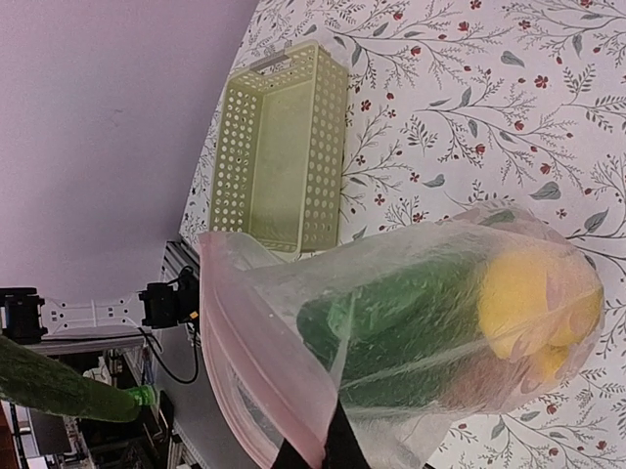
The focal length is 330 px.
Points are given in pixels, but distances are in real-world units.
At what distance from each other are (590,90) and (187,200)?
825 mm

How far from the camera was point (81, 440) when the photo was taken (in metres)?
2.33

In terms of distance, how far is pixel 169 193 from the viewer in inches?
29.52

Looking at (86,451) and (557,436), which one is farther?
(86,451)

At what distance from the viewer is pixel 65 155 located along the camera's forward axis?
1.758ft

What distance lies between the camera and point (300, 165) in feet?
1.66

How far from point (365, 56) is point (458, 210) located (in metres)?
0.26

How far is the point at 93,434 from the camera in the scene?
8.506 feet

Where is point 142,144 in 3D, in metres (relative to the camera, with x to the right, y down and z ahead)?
(-0.380, -0.196, 0.652)

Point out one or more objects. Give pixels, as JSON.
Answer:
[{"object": "pale pink zipper", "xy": [249, 362]}]

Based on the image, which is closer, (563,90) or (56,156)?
(563,90)

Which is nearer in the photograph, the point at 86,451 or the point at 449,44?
the point at 449,44

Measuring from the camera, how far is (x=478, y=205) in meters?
0.33

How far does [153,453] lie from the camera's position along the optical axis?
2.79 metres

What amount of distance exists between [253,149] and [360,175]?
226 millimetres

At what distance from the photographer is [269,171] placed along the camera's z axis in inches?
21.77

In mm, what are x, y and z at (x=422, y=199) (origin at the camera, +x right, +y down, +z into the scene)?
(127, -39, 379)

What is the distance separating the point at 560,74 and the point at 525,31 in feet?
0.23
